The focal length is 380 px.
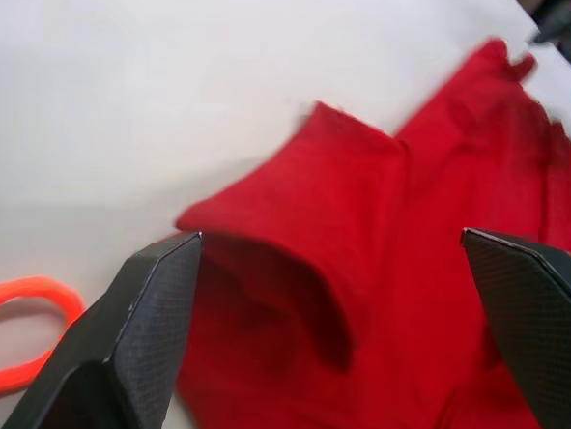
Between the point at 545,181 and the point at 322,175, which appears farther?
the point at 545,181

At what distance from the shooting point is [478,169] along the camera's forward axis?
0.800 ft

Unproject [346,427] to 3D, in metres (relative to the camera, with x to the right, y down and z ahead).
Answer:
(0.019, 0.066, 0.117)

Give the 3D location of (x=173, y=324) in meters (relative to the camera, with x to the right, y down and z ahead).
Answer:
(-0.023, 0.022, 0.078)

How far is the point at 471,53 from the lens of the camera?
345 mm

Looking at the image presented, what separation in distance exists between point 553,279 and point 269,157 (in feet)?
0.405

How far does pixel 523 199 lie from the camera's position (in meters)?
0.260

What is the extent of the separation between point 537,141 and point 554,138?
0.090 feet

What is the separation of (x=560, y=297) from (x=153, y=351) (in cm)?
7.2

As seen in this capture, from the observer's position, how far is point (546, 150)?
306 mm

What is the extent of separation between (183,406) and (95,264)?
0.155ft

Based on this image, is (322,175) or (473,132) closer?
(322,175)

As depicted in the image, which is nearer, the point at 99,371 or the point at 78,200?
the point at 99,371

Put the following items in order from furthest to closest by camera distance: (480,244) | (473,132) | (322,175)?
(473,132) → (322,175) → (480,244)

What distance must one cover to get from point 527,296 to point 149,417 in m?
0.073

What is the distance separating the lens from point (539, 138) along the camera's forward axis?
306 mm

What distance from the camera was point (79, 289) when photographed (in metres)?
0.106

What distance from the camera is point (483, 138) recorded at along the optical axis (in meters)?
0.267

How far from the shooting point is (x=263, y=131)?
0.174 metres

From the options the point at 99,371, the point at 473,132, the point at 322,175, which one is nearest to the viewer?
the point at 99,371

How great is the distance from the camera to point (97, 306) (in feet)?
0.208

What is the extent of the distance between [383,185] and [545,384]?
0.376 ft

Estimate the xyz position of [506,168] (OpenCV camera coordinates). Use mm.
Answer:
(153, -32, 259)
